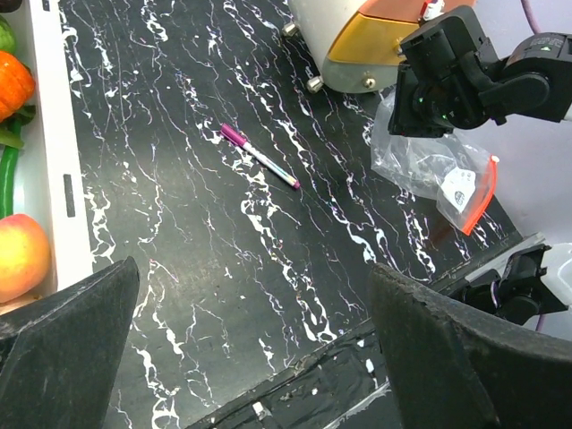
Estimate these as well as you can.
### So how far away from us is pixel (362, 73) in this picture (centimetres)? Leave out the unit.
64.4

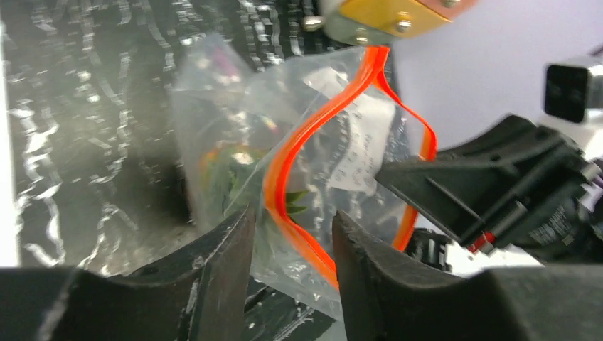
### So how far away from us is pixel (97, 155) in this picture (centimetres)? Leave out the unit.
30.0

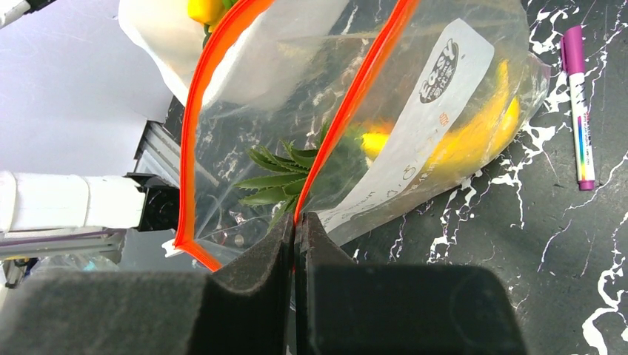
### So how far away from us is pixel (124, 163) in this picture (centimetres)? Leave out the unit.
71.0

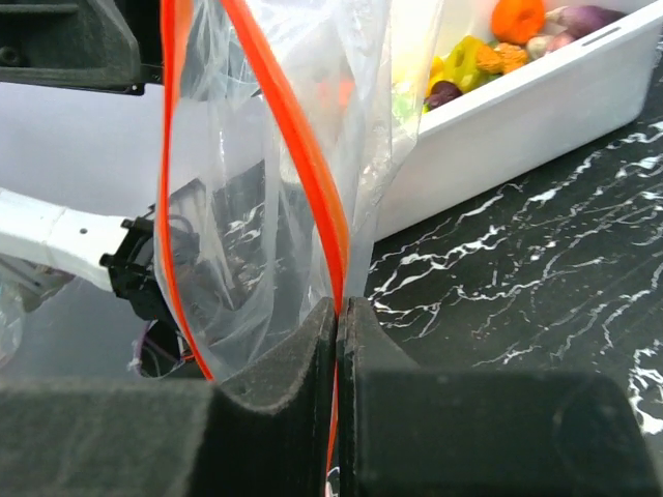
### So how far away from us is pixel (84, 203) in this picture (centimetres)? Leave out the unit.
74.6

